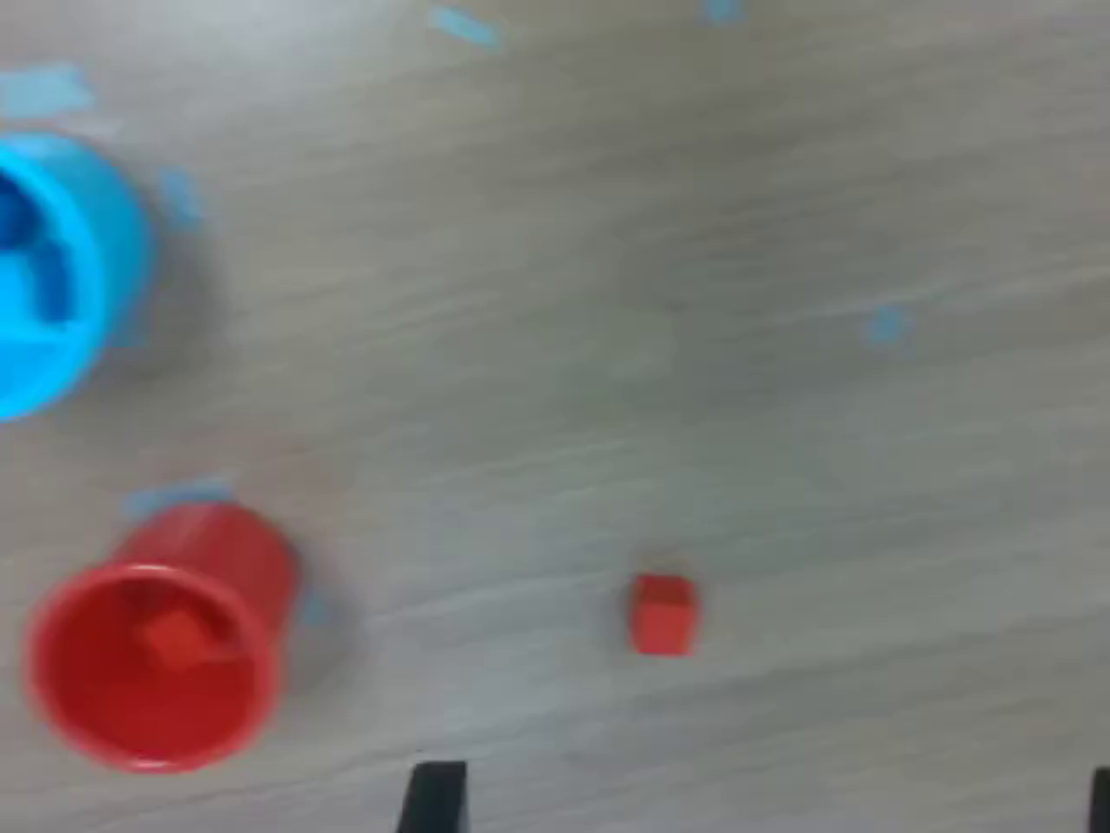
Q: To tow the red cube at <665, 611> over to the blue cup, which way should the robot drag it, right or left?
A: left
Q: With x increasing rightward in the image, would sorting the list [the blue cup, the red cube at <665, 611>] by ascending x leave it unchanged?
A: yes
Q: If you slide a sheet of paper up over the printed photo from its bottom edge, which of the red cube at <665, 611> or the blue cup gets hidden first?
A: the red cube
